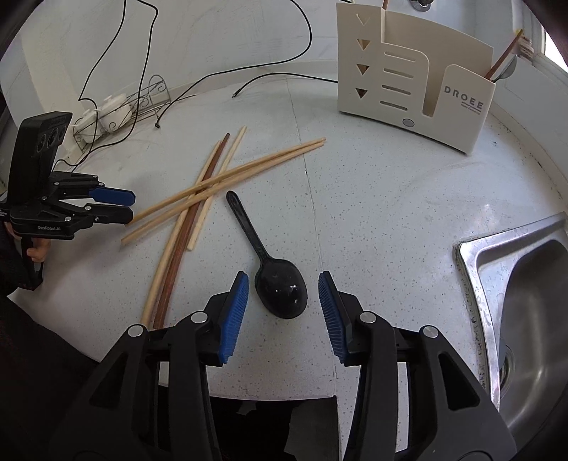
Seen from the camera, the spot at (116,112) lies at a depth of 36.0 centimetres.
Seen from the camera, the spot at (165,239) lies at a depth of 18.3 centimetres.
Seen from the camera, the spot at (348,224) lies at a depth of 17.0 centimetres.
Seen from the camera, the spot at (389,365) lies at a depth of 5.1 centimetres.
Seen from the camera, the spot at (332,316) lies at a depth of 8.7 centimetres.
Seen from the camera, the spot at (387,56) lies at a depth of 17.9 centimetres.
A string stretched from the spot at (389,365) to the spot at (398,310) would measure 8.7 centimetres.
